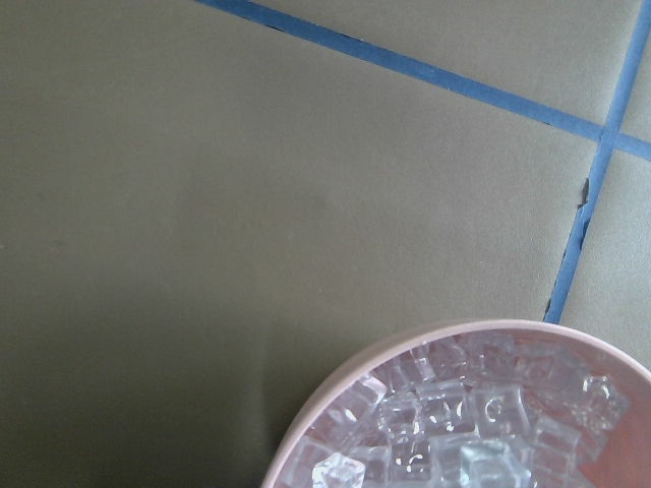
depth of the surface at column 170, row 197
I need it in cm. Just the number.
26.9

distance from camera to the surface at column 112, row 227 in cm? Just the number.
26.6

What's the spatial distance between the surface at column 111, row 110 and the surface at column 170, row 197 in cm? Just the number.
5.8

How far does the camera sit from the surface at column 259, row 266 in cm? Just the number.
27.6

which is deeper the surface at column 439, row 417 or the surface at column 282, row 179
surface at column 282, row 179

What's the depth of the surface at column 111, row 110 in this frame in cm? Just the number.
26.3

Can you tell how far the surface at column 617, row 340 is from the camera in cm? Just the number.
30.1

